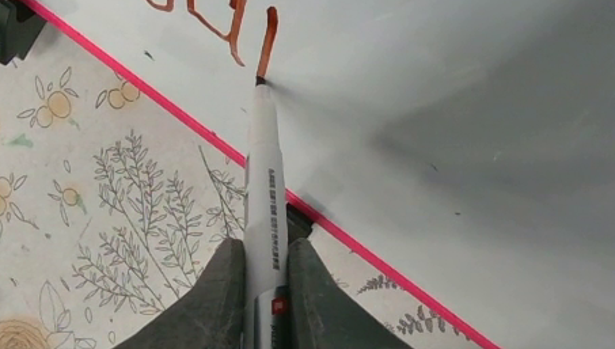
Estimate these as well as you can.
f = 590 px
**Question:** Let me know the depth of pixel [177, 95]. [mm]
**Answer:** 222 mm

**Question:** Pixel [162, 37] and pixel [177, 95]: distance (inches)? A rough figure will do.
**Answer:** 1 in

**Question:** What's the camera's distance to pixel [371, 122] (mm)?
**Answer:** 168 mm

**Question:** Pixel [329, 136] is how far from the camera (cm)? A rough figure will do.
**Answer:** 18 cm

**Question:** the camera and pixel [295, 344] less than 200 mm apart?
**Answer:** Yes

